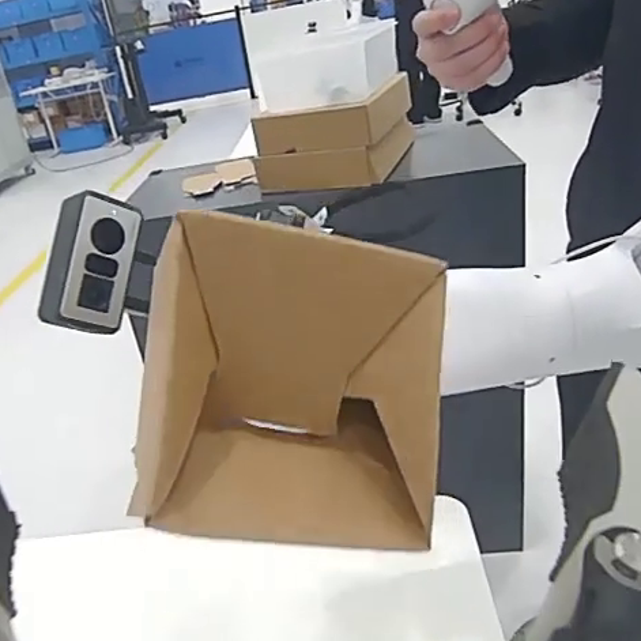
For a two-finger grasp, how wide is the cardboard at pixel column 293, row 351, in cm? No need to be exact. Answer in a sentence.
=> A grasp on the cardboard at pixel column 293, row 351 requires a jaw opening of about 8 cm.
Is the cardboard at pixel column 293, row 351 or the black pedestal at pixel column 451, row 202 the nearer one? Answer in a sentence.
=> The cardboard at pixel column 293, row 351 and the black pedestal at pixel column 451, row 202 differ in depth, and the closer of them is the cardboard.
